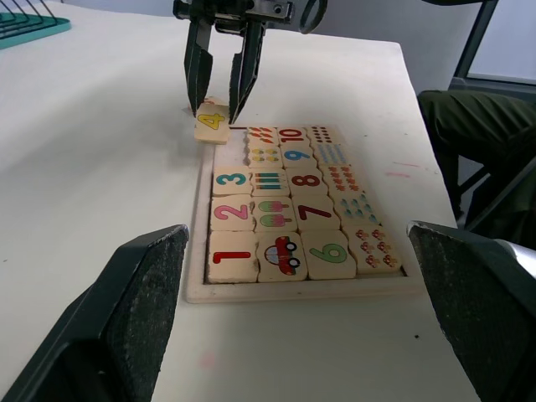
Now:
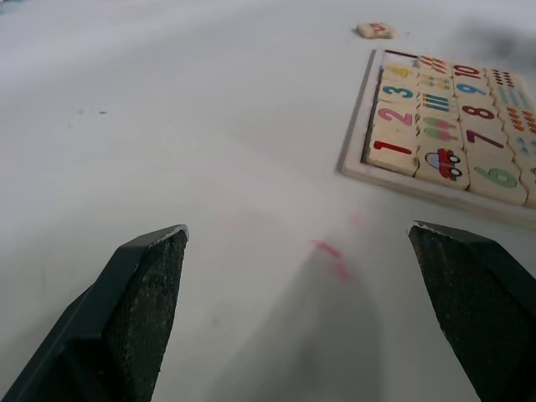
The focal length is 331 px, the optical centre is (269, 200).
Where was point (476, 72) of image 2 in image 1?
[299, 133]
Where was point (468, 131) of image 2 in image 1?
[300, 207]
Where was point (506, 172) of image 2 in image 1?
[336, 245]
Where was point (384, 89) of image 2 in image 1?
[218, 179]
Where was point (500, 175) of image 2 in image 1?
[332, 251]
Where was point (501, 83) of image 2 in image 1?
[320, 140]
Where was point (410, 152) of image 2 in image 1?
[249, 255]
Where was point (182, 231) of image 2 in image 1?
on the gripper
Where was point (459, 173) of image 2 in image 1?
[297, 263]
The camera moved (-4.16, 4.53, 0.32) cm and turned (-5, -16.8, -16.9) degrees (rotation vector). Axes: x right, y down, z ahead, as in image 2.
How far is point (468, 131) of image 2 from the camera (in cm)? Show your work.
Match in image 1: (300, 207)
Lens distortion: small
Corrected for the turn = (300, 207) rotated by (5, 16.8, 16.9) degrees = (403, 202)
Disparity in y = 202 − 131 = 71 px
Pixels from centre = 202 − 200 = 2 px
Depth = (focal length × move down − pixels from centre × move ahead) / disparity = (331 × 4.53 − 2 × 0.32) / 71 = (1499.43 − 0.64) / 71 = 1498.79 / 71 = 21.1 cm
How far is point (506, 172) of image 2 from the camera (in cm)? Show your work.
Match in image 1: (336, 245)
Lens distortion: small
Corrected for the turn = (336, 245) rotated by (5, 16.8, 16.9) degrees = (430, 253)
Disparity in y = 253 − 172 = 81 px
Pixels from centre = 253 − 200 = 53 px
Depth = (focal length × move down − pixels from centre × move ahead) / disparity = (331 × 4.53 − 53 × 0.32) / 81 = (1499.43 − 16.96) / 81 = 1482.47 / 81 = 18.3 cm
